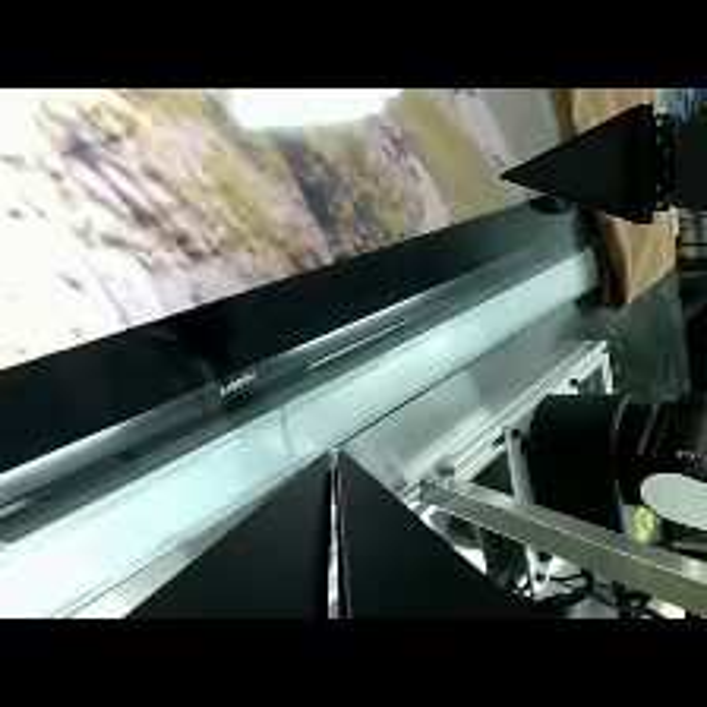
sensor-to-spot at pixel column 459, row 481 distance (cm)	50.9
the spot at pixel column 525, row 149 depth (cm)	67.7
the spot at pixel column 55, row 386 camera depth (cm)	32.6
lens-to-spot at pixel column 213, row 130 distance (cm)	39.8
